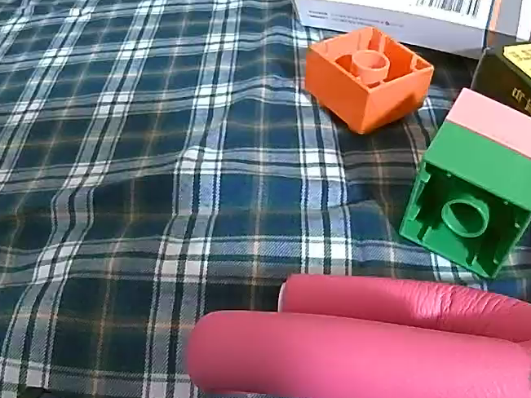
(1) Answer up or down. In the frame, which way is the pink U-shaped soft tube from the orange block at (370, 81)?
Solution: Down.
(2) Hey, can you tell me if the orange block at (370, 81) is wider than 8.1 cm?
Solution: No.
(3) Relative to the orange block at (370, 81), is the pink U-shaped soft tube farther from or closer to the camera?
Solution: Closer.
